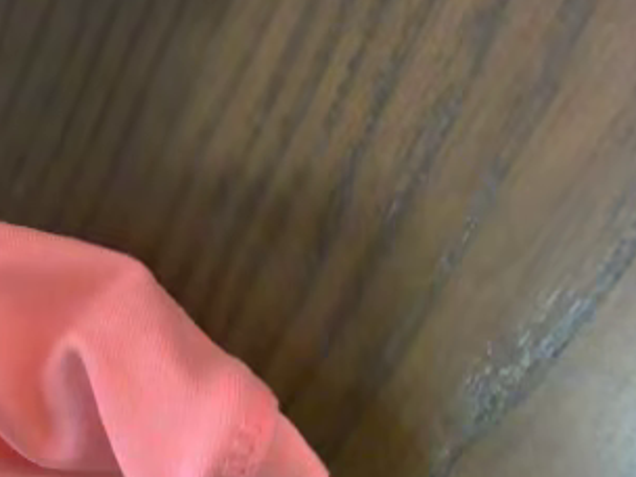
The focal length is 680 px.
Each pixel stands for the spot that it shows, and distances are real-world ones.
Prompt: From the point at (622, 86), how far is the point at (398, 235)? A rough figure will do.
Response: 31 mm.

Prompt: how far is it the point at (24, 233) to the point at (379, 82)
A rough figure will do.
Response: 54 mm.

Prompt: Depth to the point at (603, 323), please. A rough figure will do.
Response: 92 mm.

Prompt: Depth reading at the point at (398, 235)? A rough figure will do.
Response: 94 mm.

Prompt: Please report the distance between the lens and the point at (622, 86). A rough figure will do.
Response: 90 mm.

